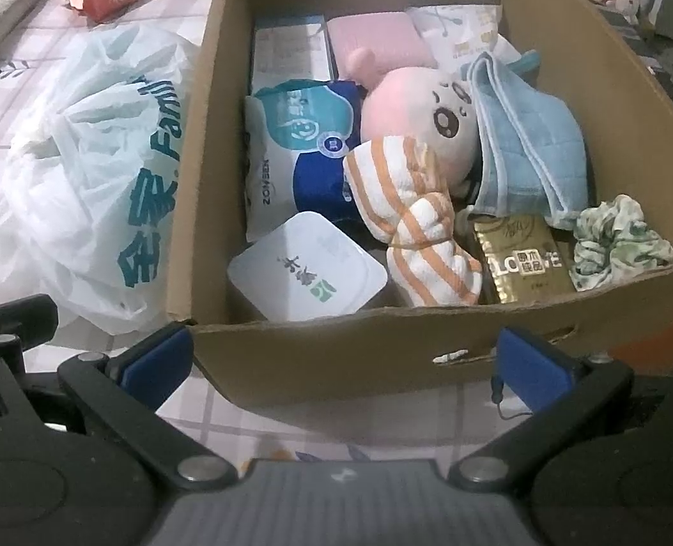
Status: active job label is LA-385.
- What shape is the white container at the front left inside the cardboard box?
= It is roughly square with rounded corners.
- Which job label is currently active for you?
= The active job label is LA-385.
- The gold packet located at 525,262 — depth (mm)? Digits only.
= 262
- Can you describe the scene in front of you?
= An open cardboard box holding assorted items, including a plush toy, cloths, packets and a white container, sits on a surface with a checked cover. A white plastic bag lies to the left of the box. My two gripper jaws with blue pads are visible at the bottom of the view.
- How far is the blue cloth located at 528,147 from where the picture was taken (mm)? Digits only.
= 276
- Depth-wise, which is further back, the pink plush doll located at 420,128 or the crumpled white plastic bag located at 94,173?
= pink plush doll
